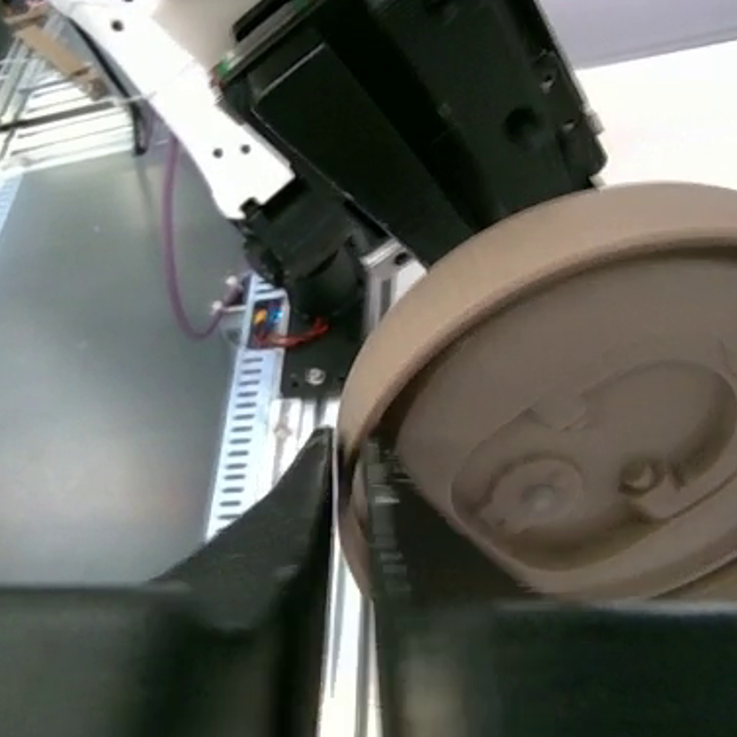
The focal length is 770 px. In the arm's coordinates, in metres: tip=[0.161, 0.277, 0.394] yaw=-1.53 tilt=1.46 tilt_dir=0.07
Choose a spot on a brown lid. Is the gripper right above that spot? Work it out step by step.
Brown lid: pixel (651, 390)
Where the gripper would land: (531, 711)
Offset right in the image ≈ 0.060 m
Offset up in the image ≈ 0.013 m
Image right, in the arm's axes = (cos(yaw), sin(yaw)) = (cos(-1.53), sin(-1.53)) = (0.041, -0.999)
Image up, in the arm's axes = (-sin(yaw), cos(yaw)) = (0.999, 0.041)
Move = offset right · image right + offset up · image up = 0.060 · (0.041, -0.999) + 0.013 · (0.999, 0.041) = (0.015, -0.059) m
Goal = tip + move = (0.161, 0.277) + (0.015, -0.059) = (0.176, 0.218) m
Distance to move = √(0.015² + (-0.059)²) = 0.061 m
Lined up (within 0.02 m)? 0.061 ≥ 0.02, so no
